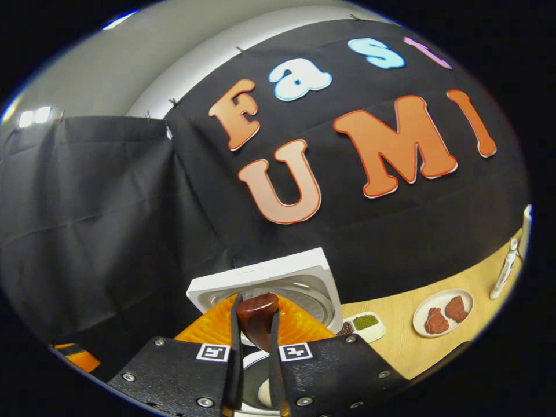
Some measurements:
The spot at (179, 135) and the spot at (184, 322): which of them is farther from the lens? -> spot at (179, 135)
What distance separates the spot at (263, 289) from the camera? Answer in centimeters. Number only. -> 23.8
Please compare the spot at (318, 230) and the spot at (367, 160) and say which is nearer to the camera. -> spot at (367, 160)
what's the real distance the spot at (318, 230) to the spot at (179, 135)
Answer in centimeters. Number only. -> 78.2
Can you tell me which is farther away, the spot at (362, 136) or the spot at (368, 273)? -> spot at (368, 273)
how far apart the spot at (184, 322) and the spot at (263, 289)
Answer in centimeters. Number only. -> 60.0
how far between the spot at (362, 136) and the spot at (368, 273)
Answer in centimeters. Number only. -> 56.1
